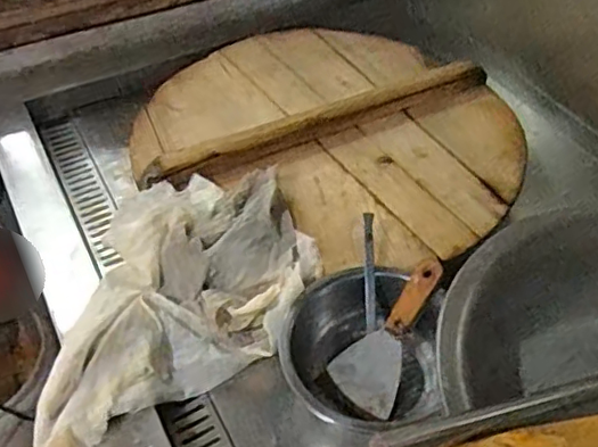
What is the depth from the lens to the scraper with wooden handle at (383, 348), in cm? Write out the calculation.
Opposite edges: (427, 260), (370, 416)
Physical span across the view ~ 18.9 cm
Span in pixels = sqrt((427 - 370)**2 + (416 - 260)**2) = 166 px
Focal length ~ 650 px
Depth = focal length * physical span / span in pixels = 650 * 18.9 / 166 = 74.0 cm
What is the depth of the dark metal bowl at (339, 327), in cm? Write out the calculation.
Opposite edges: (359, 267), (359, 432)
Physical span across the view ~ 18.8 cm
Span in pixels = 432 - 267 = 165 px
Depth = focal length * physical span / span in pixels = 650 * 18.8 / 165 = 74.1 cm
